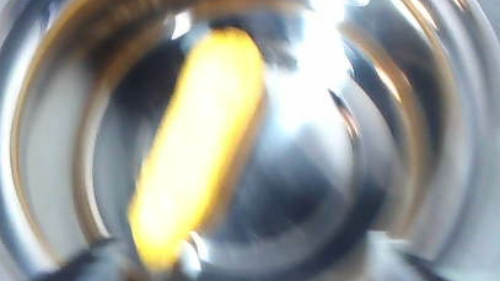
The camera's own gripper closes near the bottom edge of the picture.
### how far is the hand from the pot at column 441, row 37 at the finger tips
It measures 7.1 in.

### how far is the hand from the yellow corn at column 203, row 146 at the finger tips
It measures 6.0 in.

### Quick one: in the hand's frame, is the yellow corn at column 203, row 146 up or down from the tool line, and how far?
Move the gripper 1.1 in down.

